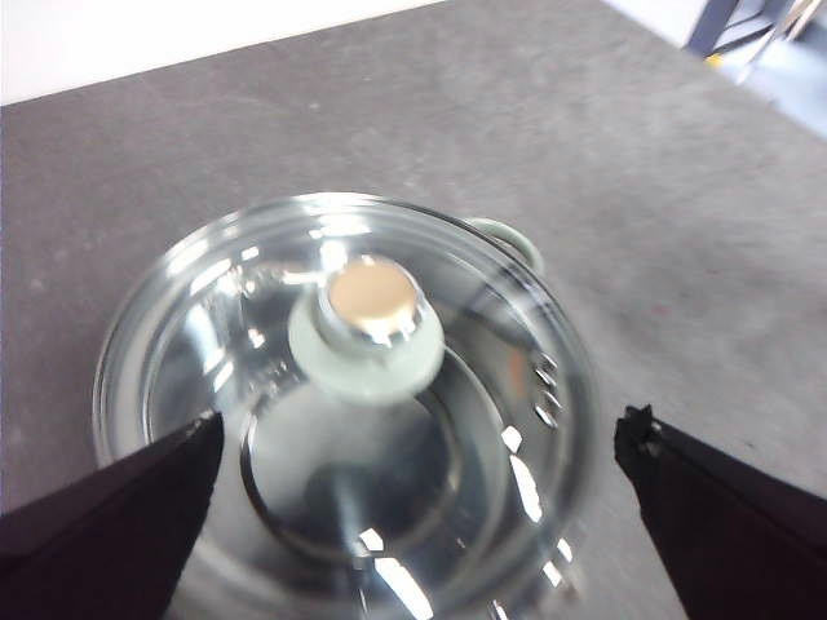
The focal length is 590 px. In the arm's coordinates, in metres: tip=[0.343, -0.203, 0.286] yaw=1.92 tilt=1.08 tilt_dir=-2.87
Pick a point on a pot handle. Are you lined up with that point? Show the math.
Pot handle: pixel (504, 233)
Where the gripper would land, going straight down: below the image
Error right in the image ≈ 0.079 m
Error up in the image ≈ 0.240 m
Image right, in the arm's axes = (cos(yaw), sin(yaw)) = (cos(1.92), sin(1.92)) = (-0.342, 0.940)
Image up, in the arm's axes = (-sin(yaw), cos(yaw)) = (-0.940, -0.342)
Move = error right × image right + error up × image up = 0.079 × (-0.342, 0.940) + 0.240 × (-0.940, -0.342) = (-0.253, -0.008) m
New position = tip + move = (0.343, -0.203) + (-0.253, -0.008) = (0.090, -0.211) m
Length of the move = √((-0.253)² + (-0.008)²) = 0.253 m
Lined up (within 0.02 m)? 0.253 ≥ 0.02, so no
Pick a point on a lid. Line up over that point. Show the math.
Lid: pixel (394, 373)
Where the gripper would land, going straight down: below the image
Error right in the image ≈ 0.002 m
Error up in the image ≈ 0.084 m
Image right, in the arm's axes = (cos(yaw), sin(yaw)) = (cos(1.92), sin(1.92)) = (-0.342, 0.940)
Image up, in the arm's axes = (-sin(yaw), cos(yaw)) = (-0.940, -0.342)
Move = error right × image right + error up × image up = 0.002 × (-0.342, 0.940) + 0.084 × (-0.940, -0.342) = (-0.080, -0.027) m
New position = tip + move = (0.343, -0.203) + (-0.080, -0.027) = (0.263, -0.230) m
Length of the move = √((-0.080)² + (-0.027)²) = 0.084 m
Lined up already (within 0.02 m)? 0.084 ≥ 0.02, so no
